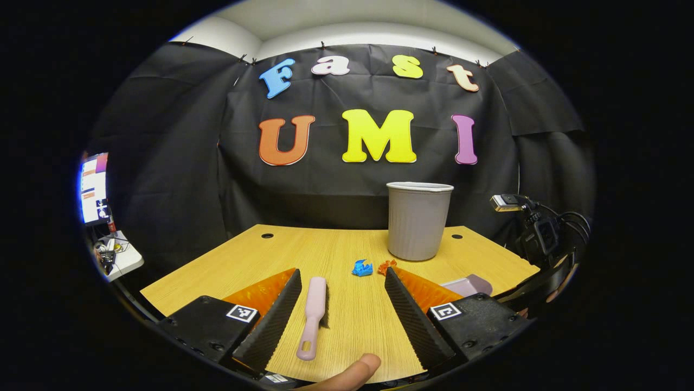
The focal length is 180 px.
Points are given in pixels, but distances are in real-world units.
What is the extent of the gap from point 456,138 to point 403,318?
2.577 feet

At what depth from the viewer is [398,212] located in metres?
0.40

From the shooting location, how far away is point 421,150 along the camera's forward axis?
0.64 m

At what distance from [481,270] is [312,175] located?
69.4 centimetres

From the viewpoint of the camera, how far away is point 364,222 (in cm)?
69.3

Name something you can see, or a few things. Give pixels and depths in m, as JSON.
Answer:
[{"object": "broom", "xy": [313, 316], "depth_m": 0.166}, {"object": "desk", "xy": [244, 254], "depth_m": 0.391}]

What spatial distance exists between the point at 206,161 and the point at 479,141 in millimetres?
1303

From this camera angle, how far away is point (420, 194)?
1.157 feet

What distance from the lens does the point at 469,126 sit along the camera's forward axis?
0.58m

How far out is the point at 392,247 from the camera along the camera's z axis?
0.43 meters

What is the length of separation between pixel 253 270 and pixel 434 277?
1.356 feet

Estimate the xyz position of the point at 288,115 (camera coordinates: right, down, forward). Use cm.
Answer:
(-28.3, -44.9, 71.6)

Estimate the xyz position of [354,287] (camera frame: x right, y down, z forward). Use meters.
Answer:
(0.015, 0.202, 0.295)

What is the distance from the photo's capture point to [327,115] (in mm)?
697

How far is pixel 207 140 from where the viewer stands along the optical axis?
0.59 metres
